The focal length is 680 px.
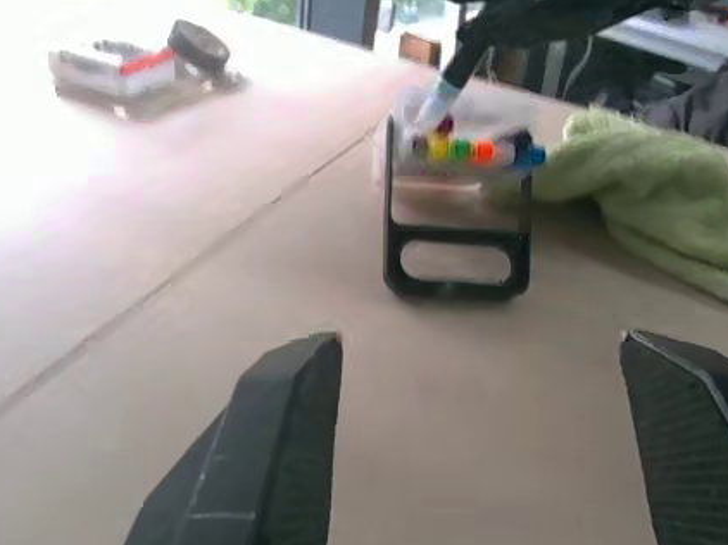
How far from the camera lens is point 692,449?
7.5 cm

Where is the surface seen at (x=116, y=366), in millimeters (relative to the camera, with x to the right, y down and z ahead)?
(-99, 38, 283)

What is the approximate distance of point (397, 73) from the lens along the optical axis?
0.65 m

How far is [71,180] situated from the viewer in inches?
16.04

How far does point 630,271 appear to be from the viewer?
39.5 centimetres

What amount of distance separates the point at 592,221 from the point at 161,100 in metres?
0.32

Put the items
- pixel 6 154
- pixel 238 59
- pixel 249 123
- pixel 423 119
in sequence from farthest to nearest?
pixel 238 59
pixel 249 123
pixel 6 154
pixel 423 119

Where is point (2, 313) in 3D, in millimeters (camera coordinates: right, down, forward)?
(-153, 18, 303)

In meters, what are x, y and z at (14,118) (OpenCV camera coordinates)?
(-0.225, -0.099, 0.469)

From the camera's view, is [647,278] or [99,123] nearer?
[647,278]

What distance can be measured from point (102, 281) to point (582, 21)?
10.03 inches

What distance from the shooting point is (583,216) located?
44.7 cm

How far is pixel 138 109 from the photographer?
493 mm

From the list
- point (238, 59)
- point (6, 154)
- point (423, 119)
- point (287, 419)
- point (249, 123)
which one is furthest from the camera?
point (238, 59)

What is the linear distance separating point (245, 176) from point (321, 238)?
0.08m

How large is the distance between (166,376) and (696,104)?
82.2 centimetres

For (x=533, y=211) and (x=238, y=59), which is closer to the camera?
(x=533, y=211)

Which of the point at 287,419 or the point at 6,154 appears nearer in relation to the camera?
the point at 287,419

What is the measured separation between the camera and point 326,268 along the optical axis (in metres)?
0.36

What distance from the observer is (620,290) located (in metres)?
0.38

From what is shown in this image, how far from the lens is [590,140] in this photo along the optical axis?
0.39 meters

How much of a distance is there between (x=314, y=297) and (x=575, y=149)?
17.7cm

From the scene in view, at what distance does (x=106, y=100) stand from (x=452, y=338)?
31.5 cm
